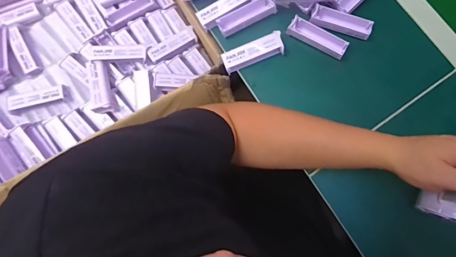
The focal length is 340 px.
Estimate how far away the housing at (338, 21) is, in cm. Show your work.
Endpoints: (311, 13), (371, 32)
Real span ≈ 10.3 cm
Span in the image = sqrt((371 - 311)^2 + (32 - 13)^2) = 63 px
Distance from the camera = focal length * real span / span in the image = 340 * 10.3 / 63 = 55.6 cm
